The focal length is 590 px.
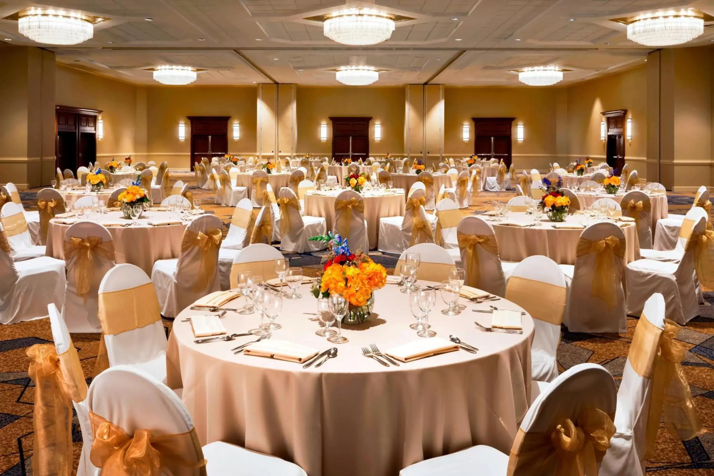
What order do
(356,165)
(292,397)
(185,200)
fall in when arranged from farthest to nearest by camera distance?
(356,165), (185,200), (292,397)

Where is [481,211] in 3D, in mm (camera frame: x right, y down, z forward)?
(2669, -573, 12547)

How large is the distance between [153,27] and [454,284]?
11.3 m

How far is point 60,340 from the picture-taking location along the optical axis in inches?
76.0

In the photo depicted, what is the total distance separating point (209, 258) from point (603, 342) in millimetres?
3227

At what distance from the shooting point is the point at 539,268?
10.2ft

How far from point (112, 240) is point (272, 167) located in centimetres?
954

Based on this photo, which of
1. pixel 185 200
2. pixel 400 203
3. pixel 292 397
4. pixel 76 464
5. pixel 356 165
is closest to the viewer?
pixel 292 397

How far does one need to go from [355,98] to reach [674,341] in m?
21.9

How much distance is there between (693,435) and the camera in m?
2.48

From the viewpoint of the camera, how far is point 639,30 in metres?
10.7

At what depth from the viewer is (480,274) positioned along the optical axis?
4.68 metres

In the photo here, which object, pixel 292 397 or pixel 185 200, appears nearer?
pixel 292 397

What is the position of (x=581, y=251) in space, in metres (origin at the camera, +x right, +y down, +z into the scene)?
(1.77, 0.10, 4.62)

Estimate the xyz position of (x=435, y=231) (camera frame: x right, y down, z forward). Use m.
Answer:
(0.97, -0.08, 7.24)

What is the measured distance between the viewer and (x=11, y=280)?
16.1ft

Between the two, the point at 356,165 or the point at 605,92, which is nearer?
the point at 356,165

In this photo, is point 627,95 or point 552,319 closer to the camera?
point 552,319

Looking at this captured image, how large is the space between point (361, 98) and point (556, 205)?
61.6 ft

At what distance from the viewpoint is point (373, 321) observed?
8.36 feet

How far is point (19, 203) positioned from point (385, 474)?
6778 millimetres

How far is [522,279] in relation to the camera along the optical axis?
3158 millimetres

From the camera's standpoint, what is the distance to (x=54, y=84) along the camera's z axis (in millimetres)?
15570
